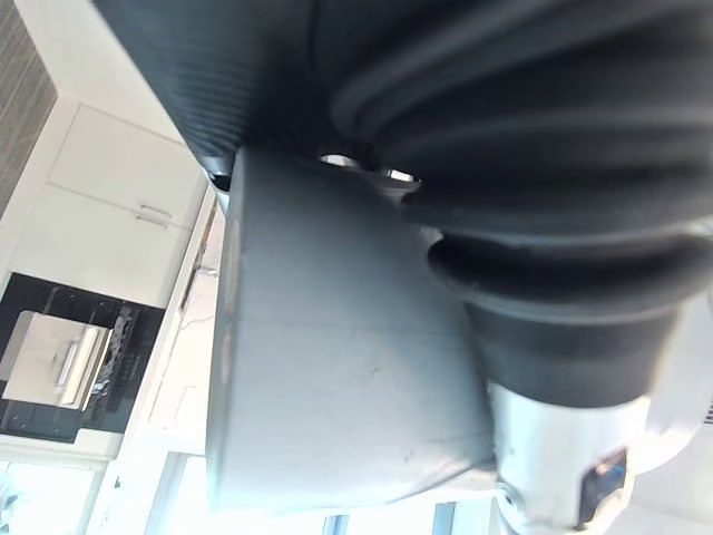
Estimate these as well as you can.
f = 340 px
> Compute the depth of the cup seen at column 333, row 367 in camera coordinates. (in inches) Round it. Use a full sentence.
The cup seen at column 333, row 367 has a depth from the camera of 3 in.
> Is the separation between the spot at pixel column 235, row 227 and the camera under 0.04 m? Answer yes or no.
no
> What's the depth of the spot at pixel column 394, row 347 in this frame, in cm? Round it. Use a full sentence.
Looking through the camera, the spot at pixel column 394, row 347 is about 7 cm away.
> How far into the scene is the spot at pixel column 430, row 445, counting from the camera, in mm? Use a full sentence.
The estimated depth of the spot at pixel column 430, row 445 from the camera is 72 mm.
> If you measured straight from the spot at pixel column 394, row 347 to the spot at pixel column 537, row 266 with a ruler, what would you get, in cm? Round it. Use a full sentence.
The distance from the spot at pixel column 394, row 347 to the spot at pixel column 537, row 266 is 3 cm.
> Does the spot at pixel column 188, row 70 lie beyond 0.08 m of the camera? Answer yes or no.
no
